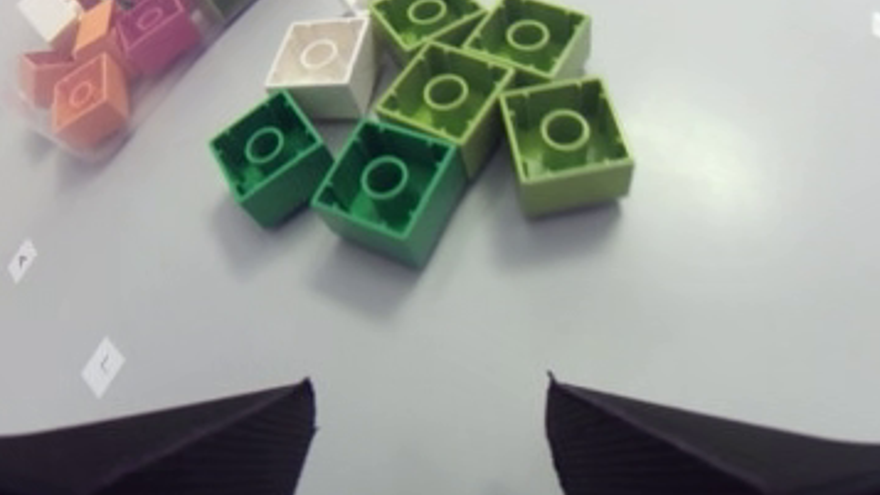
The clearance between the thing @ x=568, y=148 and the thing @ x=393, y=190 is 1.4 cm.
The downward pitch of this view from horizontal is 63 deg.
